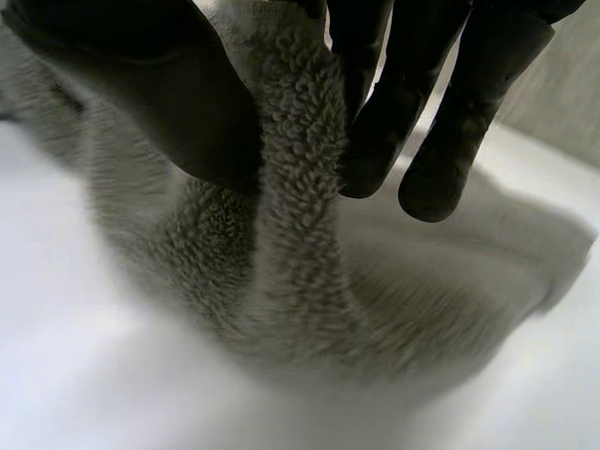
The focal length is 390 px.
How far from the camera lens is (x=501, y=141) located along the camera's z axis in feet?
1.68

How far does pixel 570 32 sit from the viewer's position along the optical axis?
1.715 ft

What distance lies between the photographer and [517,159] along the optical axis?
45.3cm

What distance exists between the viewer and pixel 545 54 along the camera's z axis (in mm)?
549

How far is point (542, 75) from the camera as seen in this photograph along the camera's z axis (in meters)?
0.56

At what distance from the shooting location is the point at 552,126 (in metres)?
0.56

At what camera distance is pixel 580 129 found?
0.54m

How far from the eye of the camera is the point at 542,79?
1.829 ft
